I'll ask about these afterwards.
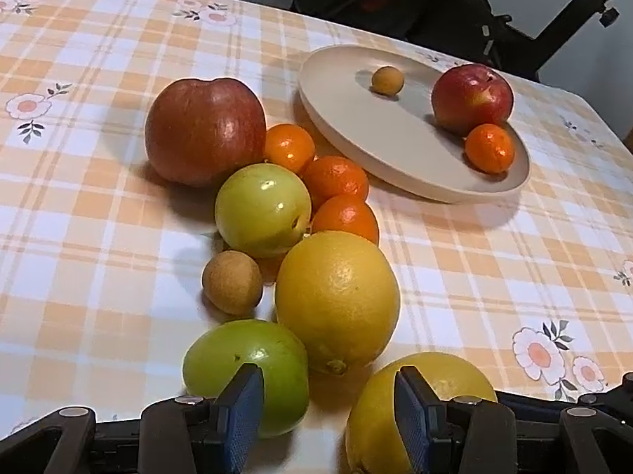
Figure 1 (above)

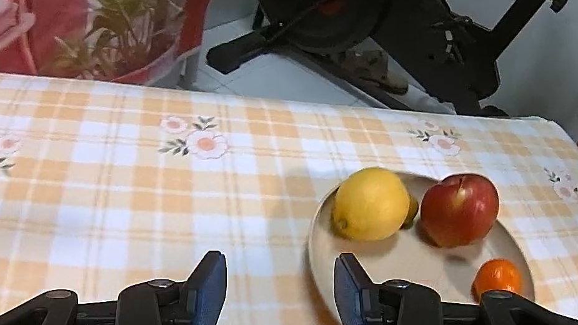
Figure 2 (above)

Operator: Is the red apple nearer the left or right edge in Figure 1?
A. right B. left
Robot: B.
